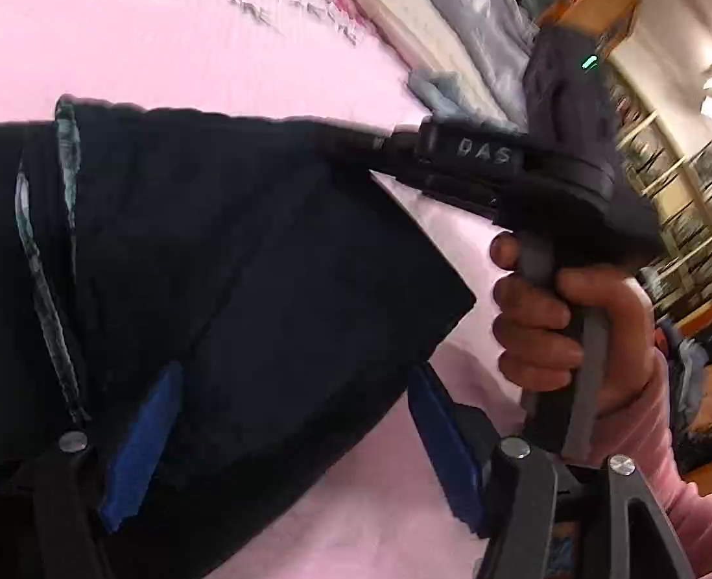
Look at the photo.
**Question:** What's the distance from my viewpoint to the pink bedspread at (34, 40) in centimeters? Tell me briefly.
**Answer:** About 13.4 centimeters from the camera.

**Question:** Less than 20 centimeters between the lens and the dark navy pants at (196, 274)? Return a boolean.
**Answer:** true

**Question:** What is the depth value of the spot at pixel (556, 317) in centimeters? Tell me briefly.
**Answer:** About 15.6 centimeters from the camera.

